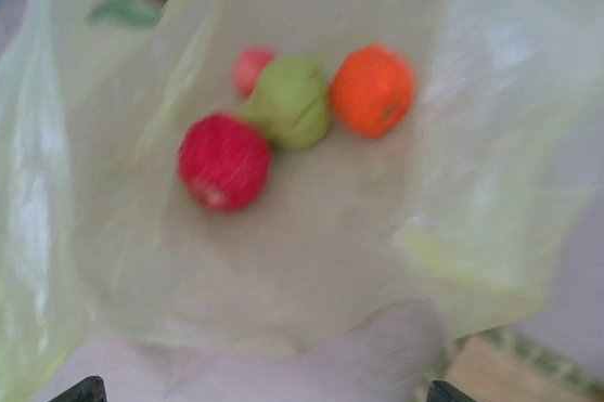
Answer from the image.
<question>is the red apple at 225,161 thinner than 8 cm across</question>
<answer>Yes</answer>
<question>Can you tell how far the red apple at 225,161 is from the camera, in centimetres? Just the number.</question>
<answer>28</answer>
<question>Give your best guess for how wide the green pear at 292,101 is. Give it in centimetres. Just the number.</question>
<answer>6</answer>
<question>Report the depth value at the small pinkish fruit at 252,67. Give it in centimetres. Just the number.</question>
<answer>34</answer>
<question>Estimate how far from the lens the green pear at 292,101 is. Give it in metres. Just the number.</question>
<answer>0.30</answer>
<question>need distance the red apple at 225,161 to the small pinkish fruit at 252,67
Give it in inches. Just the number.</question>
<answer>4</answer>
